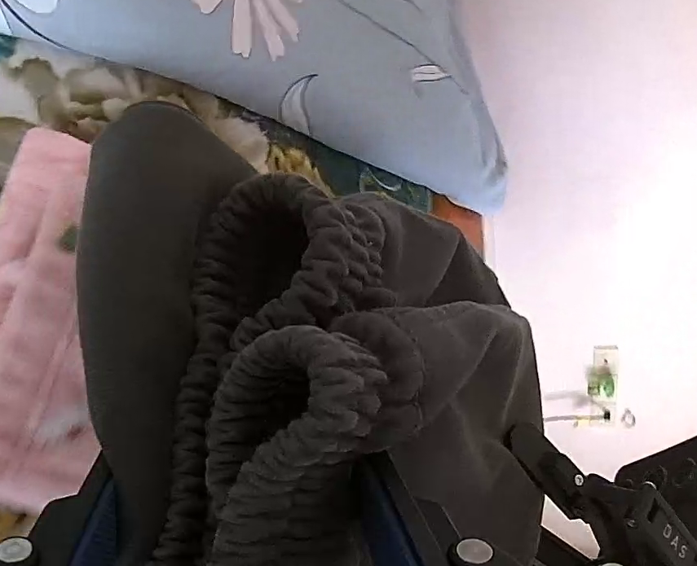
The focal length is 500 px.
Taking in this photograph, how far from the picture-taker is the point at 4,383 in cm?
18.7

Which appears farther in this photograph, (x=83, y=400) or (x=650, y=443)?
(x=650, y=443)

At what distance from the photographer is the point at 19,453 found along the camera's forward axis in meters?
0.188

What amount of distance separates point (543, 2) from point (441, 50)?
1.455 metres

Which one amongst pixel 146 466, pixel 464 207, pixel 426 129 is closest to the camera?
pixel 146 466

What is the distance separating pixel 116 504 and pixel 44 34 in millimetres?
312

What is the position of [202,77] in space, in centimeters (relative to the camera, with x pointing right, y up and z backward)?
(-10.6, 16.1, -35.4)

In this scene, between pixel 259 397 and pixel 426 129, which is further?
pixel 426 129

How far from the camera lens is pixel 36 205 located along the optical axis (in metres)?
0.232

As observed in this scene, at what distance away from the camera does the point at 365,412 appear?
0.092 m

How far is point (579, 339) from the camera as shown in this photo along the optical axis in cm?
150.9

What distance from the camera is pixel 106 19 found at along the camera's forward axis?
0.275 meters

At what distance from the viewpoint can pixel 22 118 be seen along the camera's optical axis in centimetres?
26.7

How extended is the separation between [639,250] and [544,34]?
83.3 centimetres

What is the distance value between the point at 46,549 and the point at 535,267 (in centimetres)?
169.9

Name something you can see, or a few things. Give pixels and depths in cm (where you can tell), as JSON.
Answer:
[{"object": "small socket", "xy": [603, 380], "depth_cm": 144.6}, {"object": "dark grey garment", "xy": [297, 399]}, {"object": "plain white wall", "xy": [680, 115]}]

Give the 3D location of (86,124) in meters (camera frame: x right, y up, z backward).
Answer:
(-0.177, 0.116, -0.303)

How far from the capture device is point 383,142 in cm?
50.2
